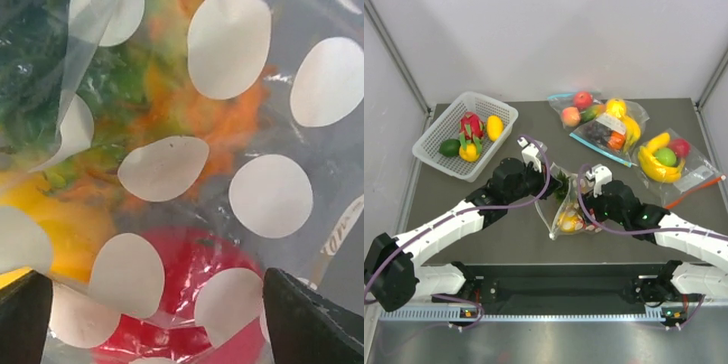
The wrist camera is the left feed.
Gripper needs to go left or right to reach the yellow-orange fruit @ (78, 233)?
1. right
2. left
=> 2
